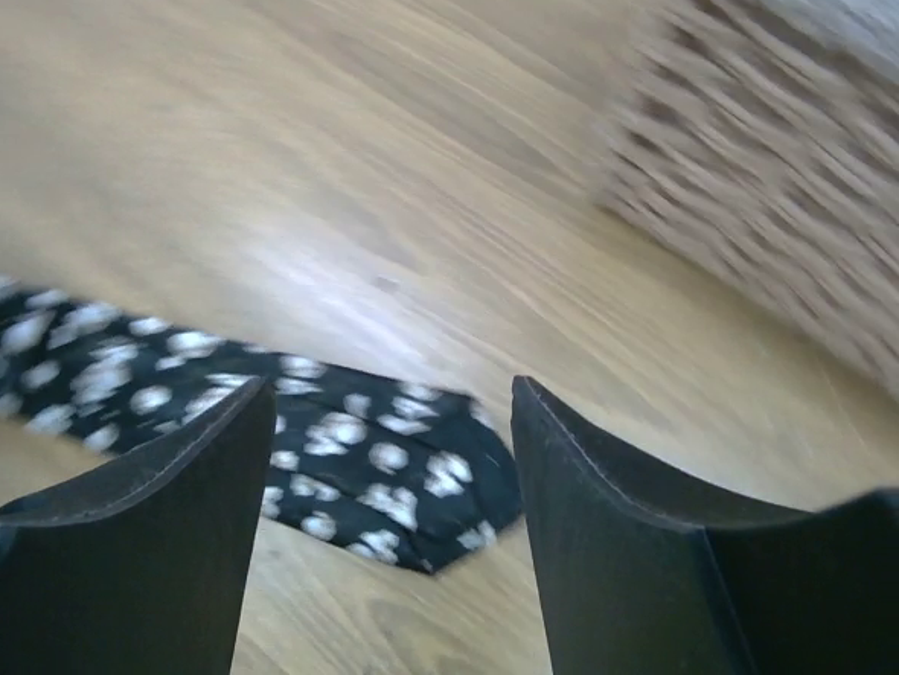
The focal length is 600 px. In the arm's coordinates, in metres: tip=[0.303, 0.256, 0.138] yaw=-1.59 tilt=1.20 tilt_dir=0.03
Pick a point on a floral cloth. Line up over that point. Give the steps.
Floral cloth: at (392, 470)
Going straight down, the gripper lands at: (432, 443)
Gap right in the image ≈ -0.018 m
Gap up in the image ≈ -0.010 m
Image right, in the arm's axes = (cos(yaw), sin(yaw)) = (cos(-1.59), sin(-1.59)) = (-0.019, -1.000)
Image up, in the arm's axes = (-sin(yaw), cos(yaw)) = (1.000, -0.019)
Move = gap right · image right + gap up · image up = -0.018 · (-0.019, -1.000) + (-0.010) · (1.000, -0.019) = (-0.010, 0.018) m
Goal = tip + move = (0.303, 0.256) + (-0.010, 0.018) = (0.293, 0.274) m
Distance to move = √((-0.010)² + 0.018²) = 0.021 m
Lined up before moving (within 0.02 m)? 0.021 ≥ 0.02, so no
